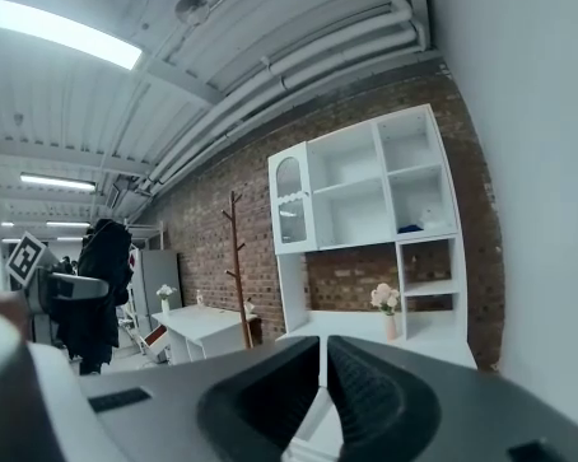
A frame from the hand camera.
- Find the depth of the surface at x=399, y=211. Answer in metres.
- 0.985 metres or so.
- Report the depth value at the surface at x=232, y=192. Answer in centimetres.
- Somewhere near 136.8 centimetres.
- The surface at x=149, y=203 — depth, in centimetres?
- About 361.7 centimetres from the camera.
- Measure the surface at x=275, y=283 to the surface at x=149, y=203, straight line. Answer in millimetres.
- Around 3553 millimetres, point to point.
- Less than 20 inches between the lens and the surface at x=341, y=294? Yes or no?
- No
